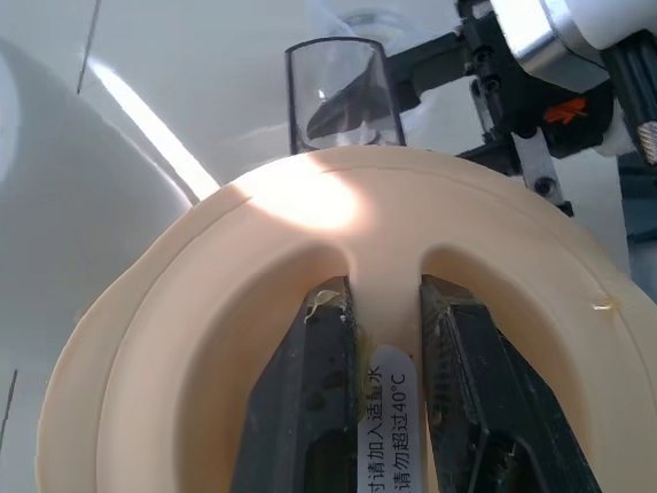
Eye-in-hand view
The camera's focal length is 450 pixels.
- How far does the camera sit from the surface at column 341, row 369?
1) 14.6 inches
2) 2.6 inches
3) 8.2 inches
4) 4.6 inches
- 2
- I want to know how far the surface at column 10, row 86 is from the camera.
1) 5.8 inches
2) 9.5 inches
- 1
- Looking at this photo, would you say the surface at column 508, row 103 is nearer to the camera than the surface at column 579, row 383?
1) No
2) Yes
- 1
